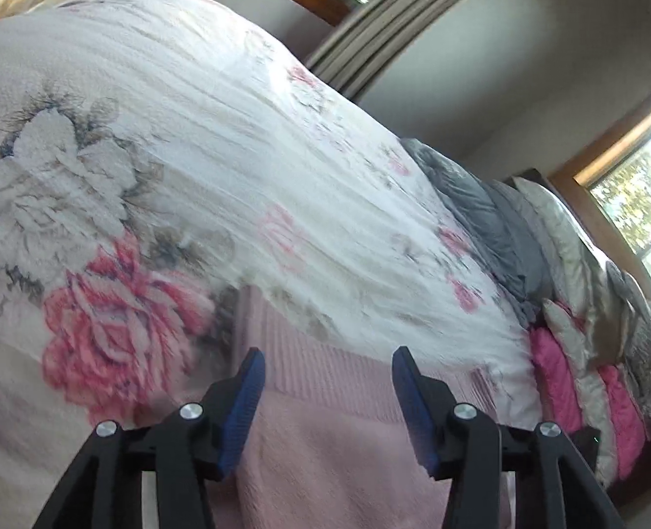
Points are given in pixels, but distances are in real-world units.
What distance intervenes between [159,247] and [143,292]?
0.038 m

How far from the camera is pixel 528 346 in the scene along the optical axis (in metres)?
0.692

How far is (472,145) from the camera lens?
73.24 inches

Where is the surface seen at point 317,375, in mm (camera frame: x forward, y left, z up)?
(246, 7, -94)

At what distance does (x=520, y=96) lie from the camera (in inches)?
59.72

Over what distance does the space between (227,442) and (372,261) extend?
1.194 feet

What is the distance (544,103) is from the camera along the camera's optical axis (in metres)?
1.464

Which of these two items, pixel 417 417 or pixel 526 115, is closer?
pixel 417 417

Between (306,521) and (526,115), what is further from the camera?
(526,115)

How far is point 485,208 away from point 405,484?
1.014 metres

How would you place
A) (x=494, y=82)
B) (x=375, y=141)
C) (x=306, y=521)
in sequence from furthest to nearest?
(x=494, y=82)
(x=375, y=141)
(x=306, y=521)

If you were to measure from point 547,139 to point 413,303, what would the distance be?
1846 mm

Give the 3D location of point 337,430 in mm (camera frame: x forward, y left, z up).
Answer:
(232, -10, -142)

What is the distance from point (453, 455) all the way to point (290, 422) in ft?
0.538

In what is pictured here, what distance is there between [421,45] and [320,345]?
5.515ft

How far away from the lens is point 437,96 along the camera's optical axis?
60.80 inches

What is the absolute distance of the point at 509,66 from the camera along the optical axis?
1.332m

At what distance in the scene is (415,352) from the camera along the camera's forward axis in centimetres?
37.9

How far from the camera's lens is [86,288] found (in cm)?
13.9

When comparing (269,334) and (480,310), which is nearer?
(269,334)

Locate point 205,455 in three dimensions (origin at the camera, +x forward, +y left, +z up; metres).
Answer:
(0.061, 0.031, -0.048)

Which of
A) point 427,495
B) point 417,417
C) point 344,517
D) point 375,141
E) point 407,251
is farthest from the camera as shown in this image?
point 375,141

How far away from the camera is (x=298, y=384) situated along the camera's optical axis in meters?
0.222
